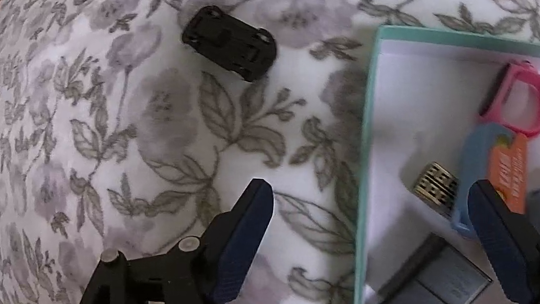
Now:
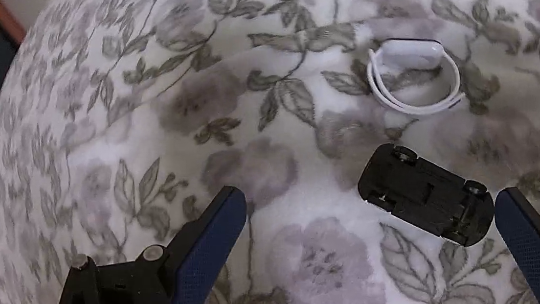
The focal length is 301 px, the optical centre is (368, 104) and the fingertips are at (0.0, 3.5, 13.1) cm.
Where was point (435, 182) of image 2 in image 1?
[233, 30]
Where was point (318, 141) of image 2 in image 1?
[178, 19]
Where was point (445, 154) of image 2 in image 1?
[262, 21]
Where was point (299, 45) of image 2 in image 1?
out of view
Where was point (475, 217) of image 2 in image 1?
[259, 57]
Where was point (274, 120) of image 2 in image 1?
[156, 10]
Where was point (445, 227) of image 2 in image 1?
[235, 63]
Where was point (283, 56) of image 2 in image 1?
out of view
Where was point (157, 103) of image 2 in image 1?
[90, 11]
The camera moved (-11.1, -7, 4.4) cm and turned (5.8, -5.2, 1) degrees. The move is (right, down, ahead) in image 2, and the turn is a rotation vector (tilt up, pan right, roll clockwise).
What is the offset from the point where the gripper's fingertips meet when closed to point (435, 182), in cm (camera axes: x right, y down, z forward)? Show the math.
Match in image 1: (233, 30)
Lens distortion: too large to triangulate
Estimated depth ≈ 15.1 cm
Right of the camera ≈ 3.5 cm
Down from the camera ≈ 4.1 cm
Offset = (right, down, depth) - fingertips = (3.5, 4.1, 15.1) - (0.0, 3.5, 13.1) = (3.5, 0.6, 2.0) cm
Would the fingertips close on that exact spot? no
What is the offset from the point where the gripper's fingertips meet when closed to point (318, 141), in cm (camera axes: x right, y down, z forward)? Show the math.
Match in image 1: (178, 19)
Lens distortion: too large to triangulate
Estimated depth ≈ 18.7 cm
Right of the camera = (x - centre x) × depth / focal length = (318 - 368) × 18.7 / 301 = -3.1 cm
Down from the camera = (y - centre y) × depth / focal length = (141 - 104) × 18.7 / 301 = 2.3 cm
Offset = (right, down, depth) - fingertips = (-3.1, 2.3, 18.7) - (0.0, 3.5, 13.1) = (-3.1, -1.2, 5.6) cm
Would the fingertips close on that exact spot? no
